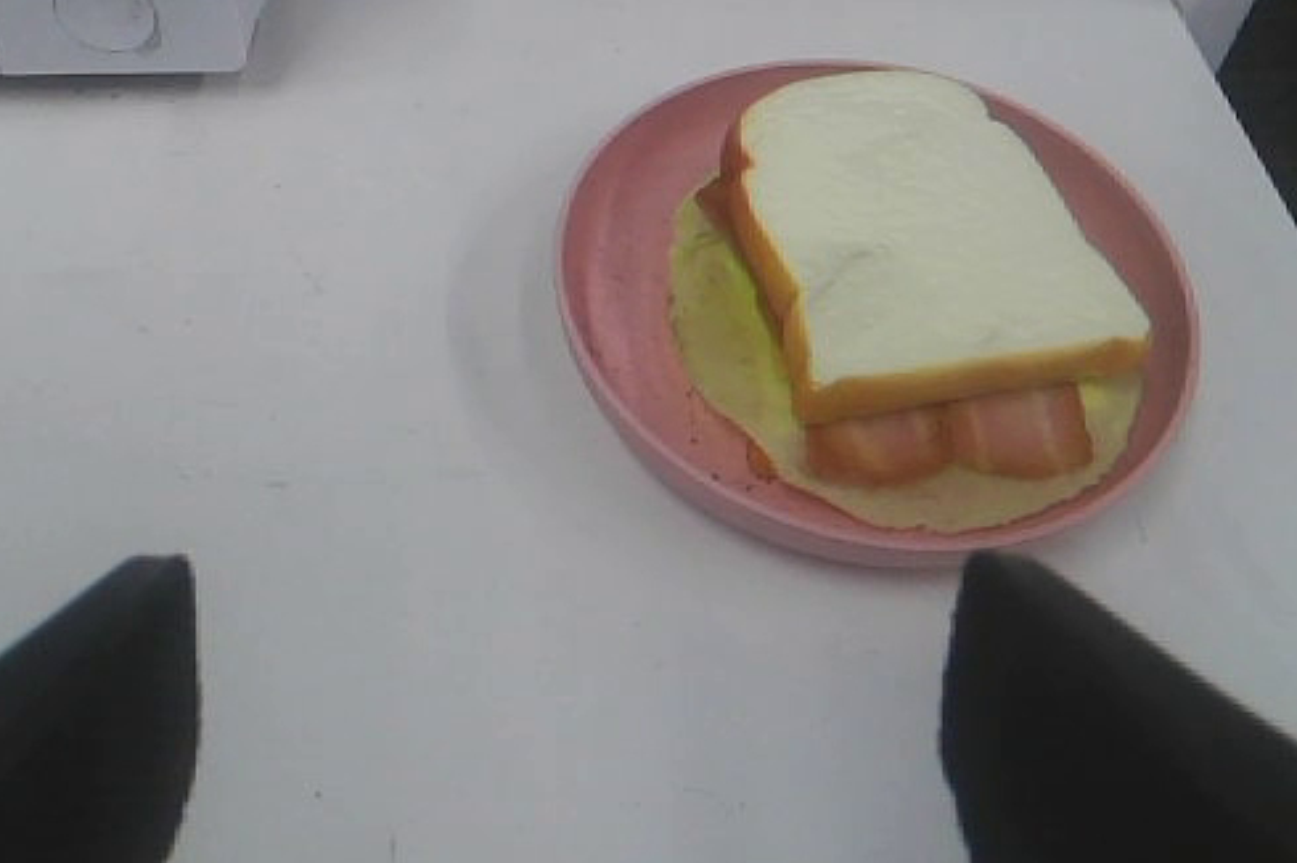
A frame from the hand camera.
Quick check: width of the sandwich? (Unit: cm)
13.0 cm
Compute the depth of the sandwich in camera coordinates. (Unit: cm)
39.8 cm
